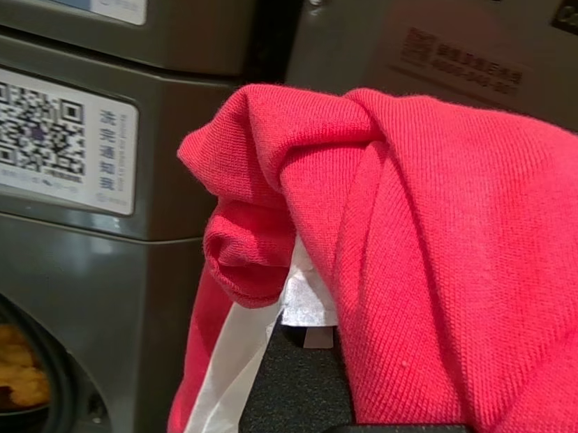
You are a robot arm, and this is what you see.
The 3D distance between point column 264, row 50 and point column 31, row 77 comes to 0.151 m.
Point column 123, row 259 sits 0.372 m from the camera.
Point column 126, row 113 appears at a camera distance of 0.311 m.
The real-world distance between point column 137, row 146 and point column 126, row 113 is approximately 0.023 m.
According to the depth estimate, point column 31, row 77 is 0.302 m from the camera.
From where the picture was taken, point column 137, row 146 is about 0.323 m away.
